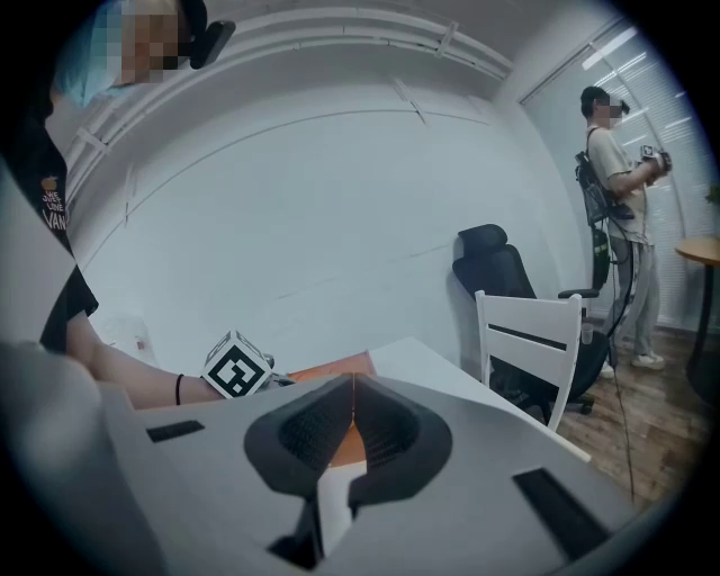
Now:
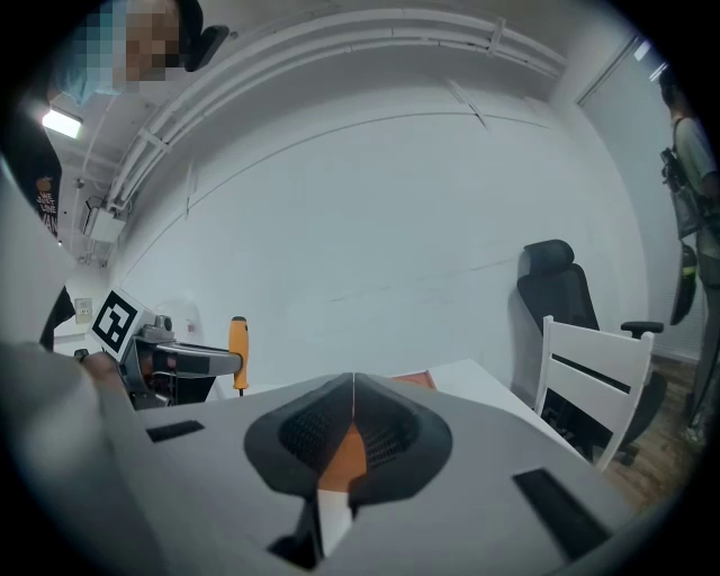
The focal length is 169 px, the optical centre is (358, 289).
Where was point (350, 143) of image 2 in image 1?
[291, 139]
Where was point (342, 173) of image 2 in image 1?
[282, 170]
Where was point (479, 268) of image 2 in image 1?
[417, 254]
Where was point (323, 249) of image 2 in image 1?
[265, 246]
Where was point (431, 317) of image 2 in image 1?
[375, 304]
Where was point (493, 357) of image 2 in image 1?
[438, 334]
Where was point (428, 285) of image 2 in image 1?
[369, 273]
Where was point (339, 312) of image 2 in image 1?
[286, 308]
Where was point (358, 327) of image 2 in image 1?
[306, 321]
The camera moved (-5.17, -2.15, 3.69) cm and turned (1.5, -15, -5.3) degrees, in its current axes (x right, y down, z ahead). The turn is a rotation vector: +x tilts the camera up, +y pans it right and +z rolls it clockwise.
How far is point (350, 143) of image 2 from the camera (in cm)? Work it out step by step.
In image 1: (291, 139)
Lens distortion: too large to triangulate
Estimated depth ≈ 86.2 cm
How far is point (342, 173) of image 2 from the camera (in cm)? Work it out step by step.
In image 1: (282, 170)
Lens distortion: too large to triangulate
Estimated depth ≈ 86.4 cm
